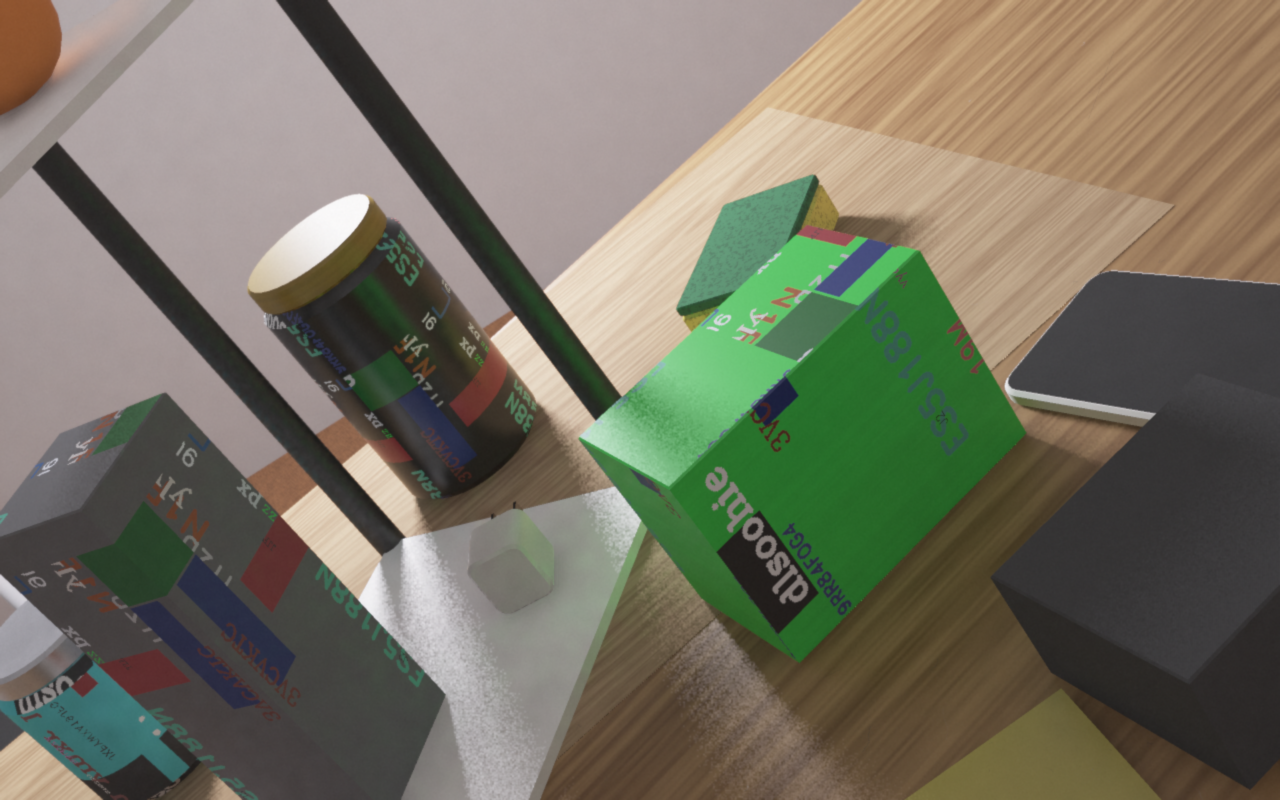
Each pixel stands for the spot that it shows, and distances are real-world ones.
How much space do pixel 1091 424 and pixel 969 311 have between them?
0.119m

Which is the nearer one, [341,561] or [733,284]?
[733,284]

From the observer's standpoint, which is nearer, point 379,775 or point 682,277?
point 379,775

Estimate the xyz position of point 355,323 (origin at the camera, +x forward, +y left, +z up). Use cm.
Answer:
(80.1, 14.3, 3.8)

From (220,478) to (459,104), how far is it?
8.331 ft

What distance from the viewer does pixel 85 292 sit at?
3.180 meters

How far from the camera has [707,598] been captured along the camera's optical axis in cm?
66.4

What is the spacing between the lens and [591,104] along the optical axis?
3.134 m

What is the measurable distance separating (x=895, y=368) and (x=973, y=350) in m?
0.037

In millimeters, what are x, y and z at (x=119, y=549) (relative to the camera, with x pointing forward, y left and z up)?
(590, 192, -55)

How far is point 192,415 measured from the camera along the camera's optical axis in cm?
333.9

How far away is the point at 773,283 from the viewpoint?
0.635 meters

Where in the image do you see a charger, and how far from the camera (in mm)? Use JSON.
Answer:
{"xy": [511, 561], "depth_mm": 720}

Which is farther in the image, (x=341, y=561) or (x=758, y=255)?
(x=341, y=561)

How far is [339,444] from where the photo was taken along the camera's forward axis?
329.1 cm

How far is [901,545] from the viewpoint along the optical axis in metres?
0.621

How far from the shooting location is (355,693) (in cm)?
67.0

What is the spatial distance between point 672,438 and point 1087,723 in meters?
0.177
